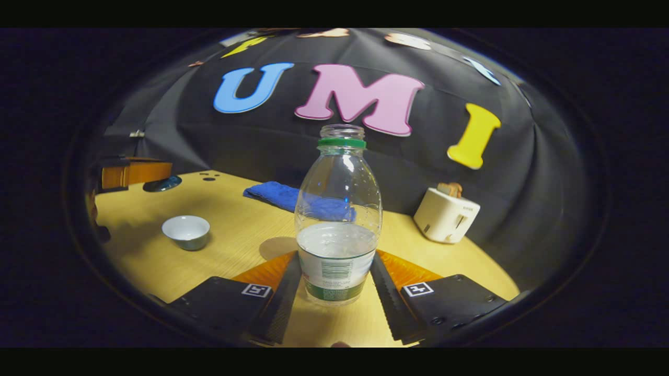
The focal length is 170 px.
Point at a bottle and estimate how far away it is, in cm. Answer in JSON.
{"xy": [337, 208], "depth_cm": 9.9}
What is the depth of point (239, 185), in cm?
52.7
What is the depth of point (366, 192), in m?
0.10
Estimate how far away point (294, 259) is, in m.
0.13
